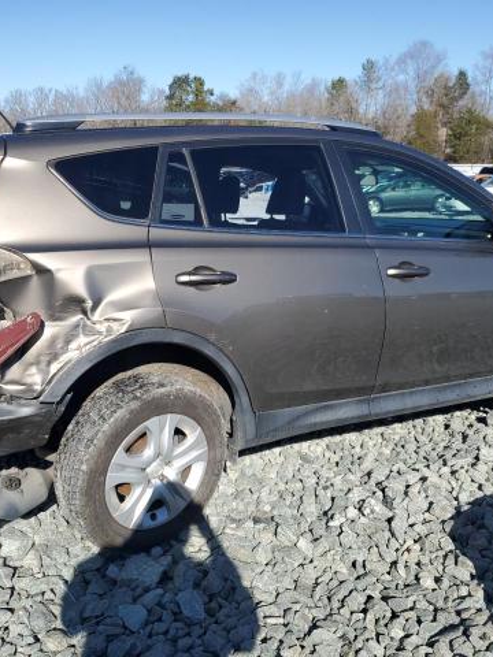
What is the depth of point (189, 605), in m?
2.81
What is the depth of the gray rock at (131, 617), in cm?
273.2
